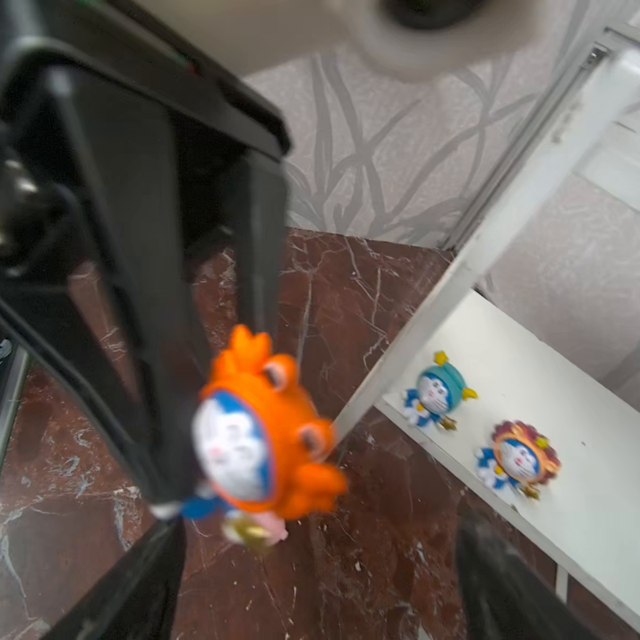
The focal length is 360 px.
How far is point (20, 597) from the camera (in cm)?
25.0
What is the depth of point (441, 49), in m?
0.07
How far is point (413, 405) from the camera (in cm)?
24.6
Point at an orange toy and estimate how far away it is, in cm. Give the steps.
Position in the image: (263, 438)
Edge pixels: (215, 359), (305, 515)
Span in the image = sqrt((305 - 215)^2 + (515 - 359)^2) = 180 px
Real span ≈ 3.9 cm
Depth = focal length * real span / span in the image = 360 * 3.9 / 180 = 7.8 cm
